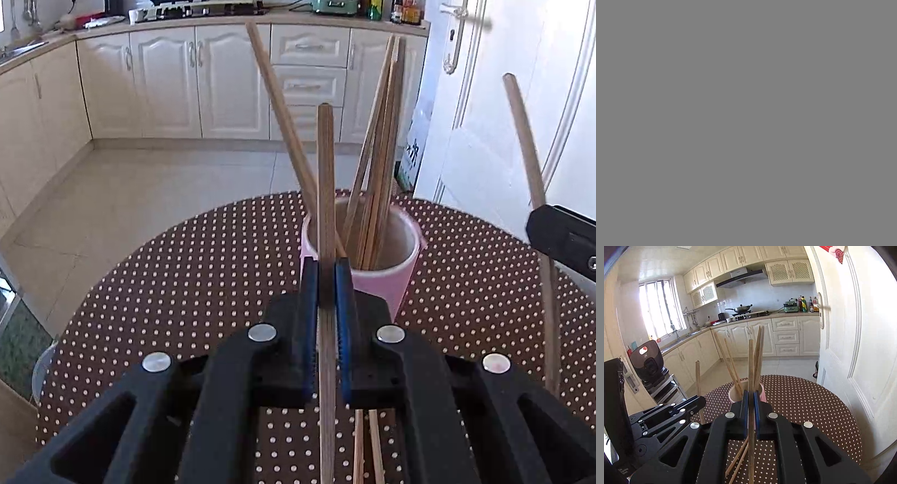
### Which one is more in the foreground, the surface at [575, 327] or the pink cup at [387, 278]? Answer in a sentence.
The closer one is the pink cup at [387, 278].

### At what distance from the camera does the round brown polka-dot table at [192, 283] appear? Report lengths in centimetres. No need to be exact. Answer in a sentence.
I'd estimate 32 cm.

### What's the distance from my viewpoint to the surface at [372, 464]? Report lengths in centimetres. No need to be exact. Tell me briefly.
Close to 20 cm.

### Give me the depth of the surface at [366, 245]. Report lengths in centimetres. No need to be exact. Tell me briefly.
Somewhere near 25 cm.

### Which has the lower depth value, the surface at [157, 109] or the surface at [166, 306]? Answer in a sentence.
The surface at [166, 306] is closest.

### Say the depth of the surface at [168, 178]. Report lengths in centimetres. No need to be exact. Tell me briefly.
Depth: 167 cm.

